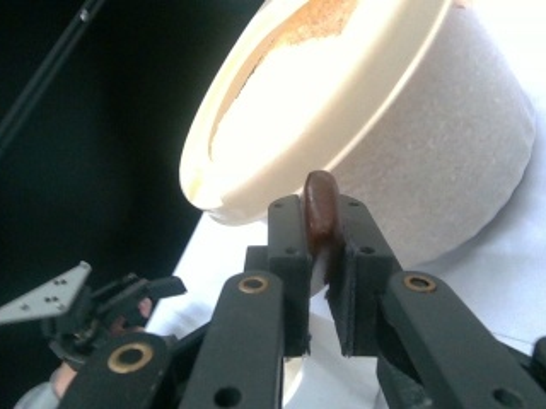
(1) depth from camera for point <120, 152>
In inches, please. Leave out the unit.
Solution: 46.1
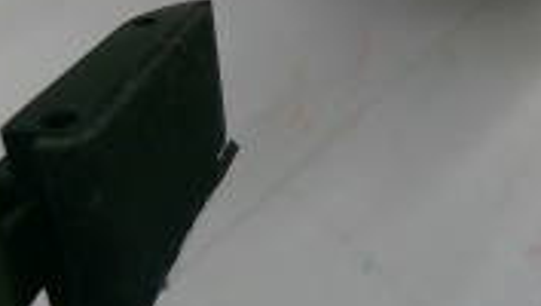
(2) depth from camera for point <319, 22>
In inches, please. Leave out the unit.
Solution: 10.5
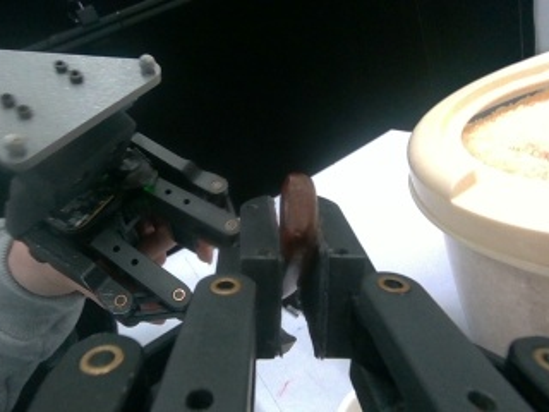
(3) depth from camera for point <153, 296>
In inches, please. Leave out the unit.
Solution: 5.8
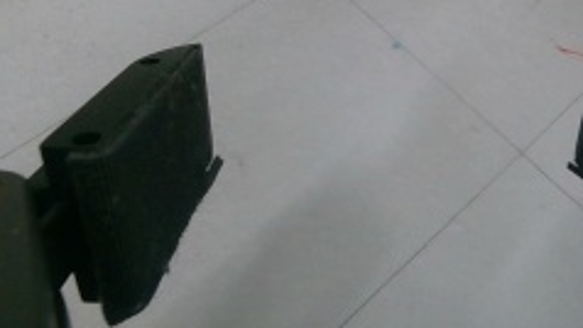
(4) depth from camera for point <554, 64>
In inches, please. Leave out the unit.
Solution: 6.1
